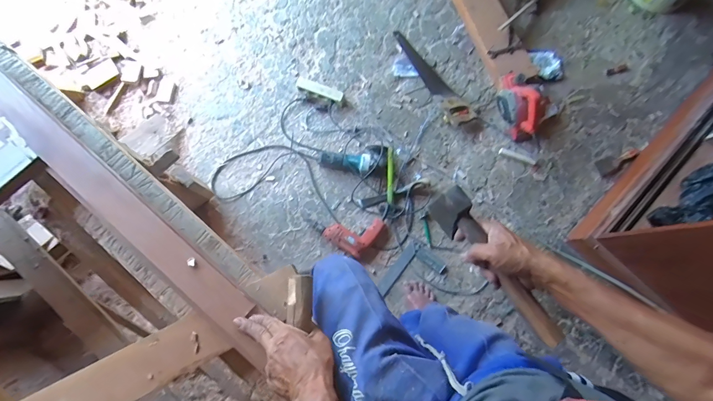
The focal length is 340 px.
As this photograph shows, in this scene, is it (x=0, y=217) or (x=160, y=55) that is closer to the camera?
(x=0, y=217)

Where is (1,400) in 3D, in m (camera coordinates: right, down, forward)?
(-0.626, 0.352, 0.603)

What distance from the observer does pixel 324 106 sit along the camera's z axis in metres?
1.388

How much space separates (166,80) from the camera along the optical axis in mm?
1383

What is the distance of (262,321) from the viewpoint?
52.6cm

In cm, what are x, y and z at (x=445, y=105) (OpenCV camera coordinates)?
(35.1, -37.5, 135.2)

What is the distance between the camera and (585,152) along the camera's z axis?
4.570 ft

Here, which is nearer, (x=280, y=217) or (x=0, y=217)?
(x=0, y=217)

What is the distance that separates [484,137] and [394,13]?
0.652 metres

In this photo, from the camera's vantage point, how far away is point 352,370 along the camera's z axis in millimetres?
461

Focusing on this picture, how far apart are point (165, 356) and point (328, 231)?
0.768 meters

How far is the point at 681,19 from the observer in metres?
1.518

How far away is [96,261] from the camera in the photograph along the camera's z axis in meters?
0.688

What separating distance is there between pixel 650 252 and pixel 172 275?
126.2cm

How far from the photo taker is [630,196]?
49.85 inches

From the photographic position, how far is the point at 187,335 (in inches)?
21.31

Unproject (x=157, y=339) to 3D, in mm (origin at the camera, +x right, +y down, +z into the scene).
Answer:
(-309, 216, 531)

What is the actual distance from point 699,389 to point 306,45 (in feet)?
4.899

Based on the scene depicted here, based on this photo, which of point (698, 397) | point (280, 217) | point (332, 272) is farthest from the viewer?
point (280, 217)

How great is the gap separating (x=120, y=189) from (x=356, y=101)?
100.3cm

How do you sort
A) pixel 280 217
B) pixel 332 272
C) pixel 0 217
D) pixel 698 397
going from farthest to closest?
pixel 280 217 > pixel 0 217 > pixel 332 272 > pixel 698 397

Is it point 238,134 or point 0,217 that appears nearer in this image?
point 0,217

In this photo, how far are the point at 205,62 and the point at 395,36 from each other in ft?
2.627
